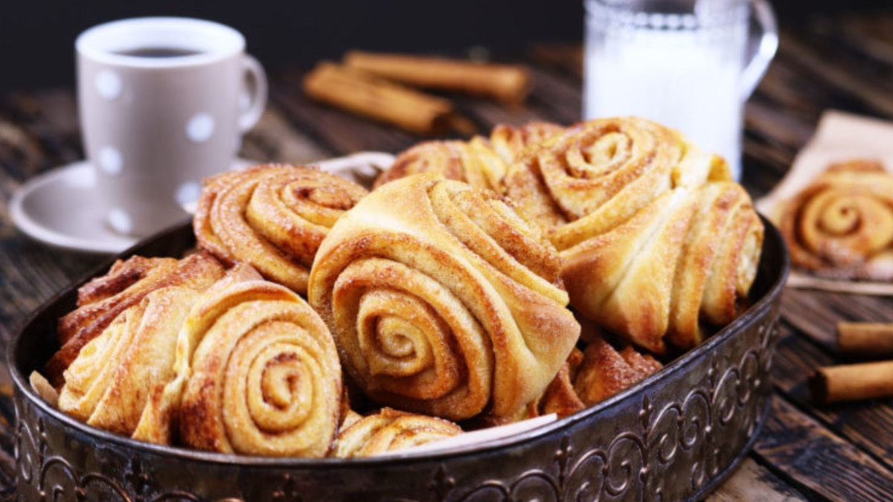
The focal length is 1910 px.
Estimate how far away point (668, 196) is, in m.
0.626
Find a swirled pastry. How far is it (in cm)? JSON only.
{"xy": [442, 299], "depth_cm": 57.5}
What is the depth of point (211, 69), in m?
0.772
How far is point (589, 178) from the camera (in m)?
0.637
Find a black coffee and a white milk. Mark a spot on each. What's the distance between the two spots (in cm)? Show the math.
Black coffee: at (158, 52), depth ≈ 79.4 cm
White milk: at (670, 80), depth ≈ 87.2 cm
Offset in the image plane ≈ 22.3 cm
Depth offset = 87.2 - 79.4 = 7.8 cm
Distance = √(offset in the image plane² + depth offset²) = √(22.3² + 7.8²) = 23.6 cm
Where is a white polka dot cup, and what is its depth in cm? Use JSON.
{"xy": [162, 112], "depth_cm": 77.1}
